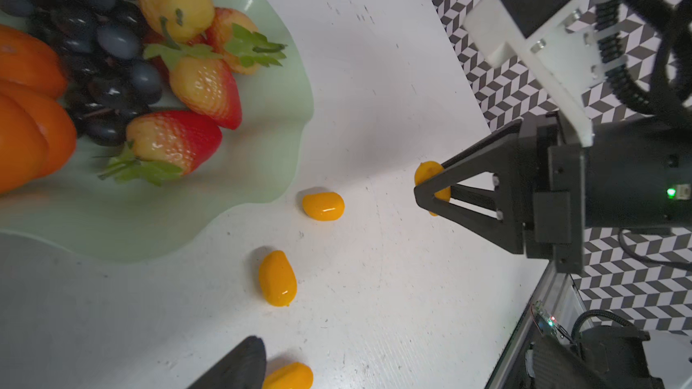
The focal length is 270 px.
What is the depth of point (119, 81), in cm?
15.5
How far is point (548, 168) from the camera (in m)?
0.135
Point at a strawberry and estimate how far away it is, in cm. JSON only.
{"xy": [173, 139], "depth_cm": 16.7}
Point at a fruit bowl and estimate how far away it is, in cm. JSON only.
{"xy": [127, 223], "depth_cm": 13.8}
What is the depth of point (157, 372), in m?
0.157
